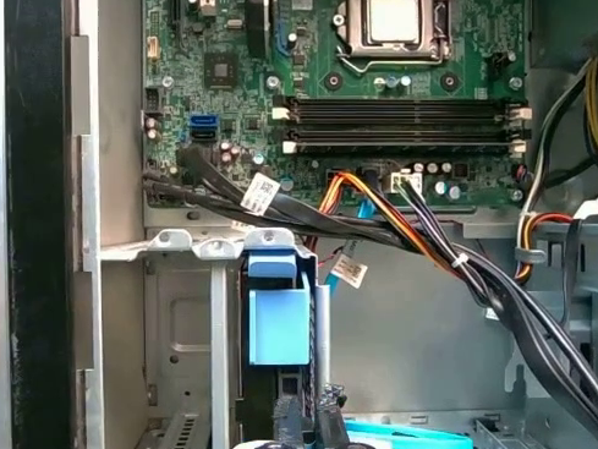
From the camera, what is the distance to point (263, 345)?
167 mm

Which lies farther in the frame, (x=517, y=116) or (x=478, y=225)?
(x=478, y=225)

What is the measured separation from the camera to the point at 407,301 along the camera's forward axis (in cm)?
33.4

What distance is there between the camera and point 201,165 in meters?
0.249

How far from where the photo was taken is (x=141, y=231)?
302 mm

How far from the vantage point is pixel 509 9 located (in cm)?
31.8

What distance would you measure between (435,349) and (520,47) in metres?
0.208

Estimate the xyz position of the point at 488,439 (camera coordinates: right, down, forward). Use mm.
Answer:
(117, 133, 302)

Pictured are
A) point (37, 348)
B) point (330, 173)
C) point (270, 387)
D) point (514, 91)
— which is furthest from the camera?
point (514, 91)

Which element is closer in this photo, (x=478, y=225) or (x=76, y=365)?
(x=76, y=365)

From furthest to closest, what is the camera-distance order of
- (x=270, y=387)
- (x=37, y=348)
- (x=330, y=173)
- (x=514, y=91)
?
1. (x=514, y=91)
2. (x=330, y=173)
3. (x=270, y=387)
4. (x=37, y=348)

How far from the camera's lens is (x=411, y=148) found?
29.6 cm

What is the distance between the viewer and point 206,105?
0.303 metres

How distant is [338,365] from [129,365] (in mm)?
138

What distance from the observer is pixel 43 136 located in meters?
0.145

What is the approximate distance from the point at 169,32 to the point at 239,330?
0.698 ft

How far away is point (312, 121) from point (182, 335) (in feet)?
0.533

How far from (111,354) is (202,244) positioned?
0.114 m

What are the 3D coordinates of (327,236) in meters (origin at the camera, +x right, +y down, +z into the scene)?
(0.015, 0.006, 0.257)

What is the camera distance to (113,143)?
24.3cm

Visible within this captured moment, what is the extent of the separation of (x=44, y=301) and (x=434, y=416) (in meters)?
0.277

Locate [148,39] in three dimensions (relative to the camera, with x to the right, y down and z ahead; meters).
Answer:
(-0.094, -0.115, 0.297)

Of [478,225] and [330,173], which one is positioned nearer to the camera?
[330,173]
